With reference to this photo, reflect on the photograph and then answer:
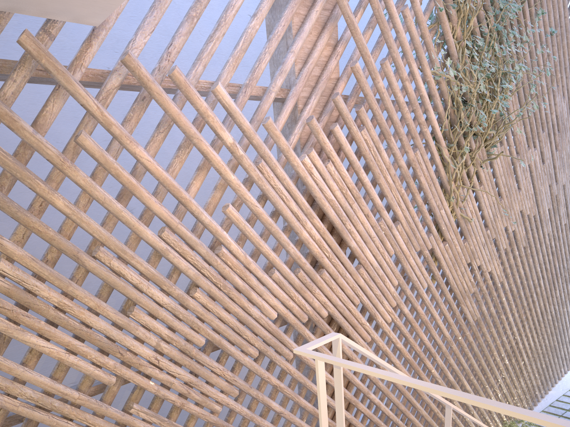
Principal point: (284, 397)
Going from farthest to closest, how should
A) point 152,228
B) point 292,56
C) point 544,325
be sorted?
point 544,325 > point 152,228 > point 292,56

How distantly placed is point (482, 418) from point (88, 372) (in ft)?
10.8

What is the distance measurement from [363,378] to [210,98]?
1372mm

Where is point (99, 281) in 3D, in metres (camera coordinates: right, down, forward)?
(-1.11, -0.69, 2.74)

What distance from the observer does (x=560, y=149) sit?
3.41m

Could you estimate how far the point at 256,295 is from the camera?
1.57 metres

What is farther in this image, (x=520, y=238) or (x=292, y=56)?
(x=520, y=238)

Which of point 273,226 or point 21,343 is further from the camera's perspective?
point 21,343

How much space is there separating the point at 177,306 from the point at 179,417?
2082 mm

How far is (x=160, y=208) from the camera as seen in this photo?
1242mm

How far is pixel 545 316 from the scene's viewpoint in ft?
13.4

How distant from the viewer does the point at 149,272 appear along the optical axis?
126cm

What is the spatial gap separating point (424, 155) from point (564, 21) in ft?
6.42

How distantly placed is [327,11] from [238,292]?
1072 mm

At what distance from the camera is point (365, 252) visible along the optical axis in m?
1.96

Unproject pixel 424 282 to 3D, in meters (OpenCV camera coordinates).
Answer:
(0.72, -0.60, 2.38)

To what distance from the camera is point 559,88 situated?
10.2 feet

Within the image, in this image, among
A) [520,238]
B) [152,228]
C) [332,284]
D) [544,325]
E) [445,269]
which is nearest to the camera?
[332,284]

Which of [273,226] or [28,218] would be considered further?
[273,226]

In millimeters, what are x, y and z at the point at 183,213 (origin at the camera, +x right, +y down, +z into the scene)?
(-303, -548, 1364)

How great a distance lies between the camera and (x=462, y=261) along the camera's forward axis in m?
2.65

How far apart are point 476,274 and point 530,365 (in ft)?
5.76

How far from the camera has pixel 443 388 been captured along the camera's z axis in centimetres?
68
